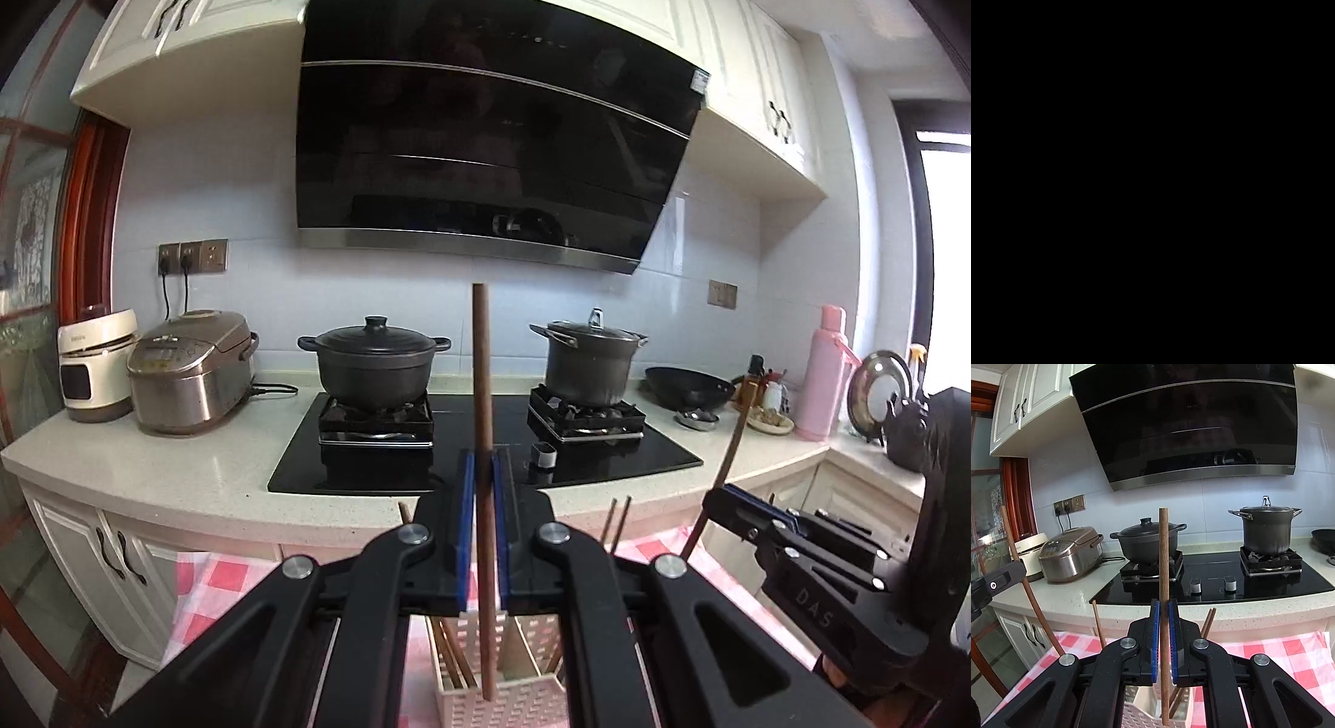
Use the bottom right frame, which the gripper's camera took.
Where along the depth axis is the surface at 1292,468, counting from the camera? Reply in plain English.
26.7 inches from the camera.
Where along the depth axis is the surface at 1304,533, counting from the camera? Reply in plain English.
32.2 inches from the camera.
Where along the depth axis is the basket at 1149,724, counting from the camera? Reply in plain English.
7.9 inches from the camera.
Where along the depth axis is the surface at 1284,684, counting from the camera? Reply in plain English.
1.7 inches from the camera.
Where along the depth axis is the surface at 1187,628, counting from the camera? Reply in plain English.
3.5 inches from the camera.
